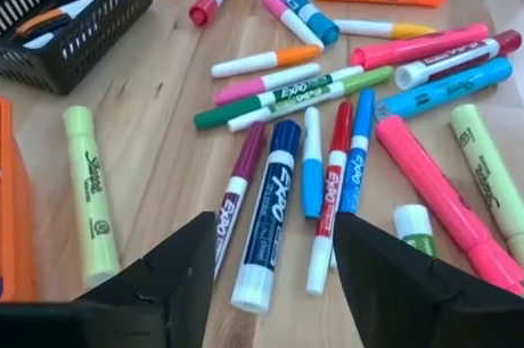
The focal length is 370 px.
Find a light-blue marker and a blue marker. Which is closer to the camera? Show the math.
Light-blue marker: pixel (432, 94), depth ≈ 25.5 cm
Blue marker: pixel (255, 276), depth ≈ 17.8 cm
Comparison: 17.8 < 25.5
Closer to the camera: blue marker
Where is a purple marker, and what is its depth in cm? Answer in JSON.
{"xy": [243, 174], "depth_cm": 22.0}
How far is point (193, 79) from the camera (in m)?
0.278
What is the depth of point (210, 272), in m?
0.092
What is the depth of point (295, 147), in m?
0.229
